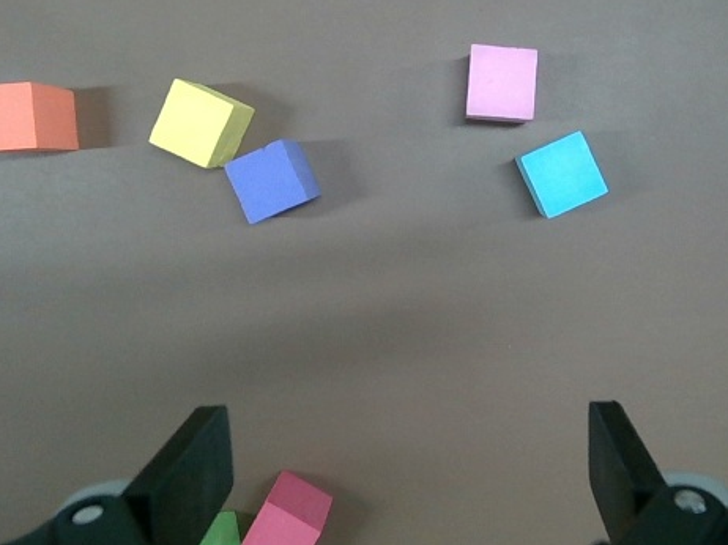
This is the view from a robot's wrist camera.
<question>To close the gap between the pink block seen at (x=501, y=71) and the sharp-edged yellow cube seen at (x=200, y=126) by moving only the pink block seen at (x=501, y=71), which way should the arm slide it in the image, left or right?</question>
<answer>Left</answer>
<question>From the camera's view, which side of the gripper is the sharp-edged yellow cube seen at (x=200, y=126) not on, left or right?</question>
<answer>Right</answer>
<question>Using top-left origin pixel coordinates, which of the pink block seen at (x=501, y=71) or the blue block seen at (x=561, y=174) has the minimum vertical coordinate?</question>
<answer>The pink block</answer>
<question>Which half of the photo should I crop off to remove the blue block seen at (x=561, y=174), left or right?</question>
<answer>Right</answer>
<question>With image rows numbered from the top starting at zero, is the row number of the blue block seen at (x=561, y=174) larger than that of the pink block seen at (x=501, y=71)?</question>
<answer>Yes</answer>
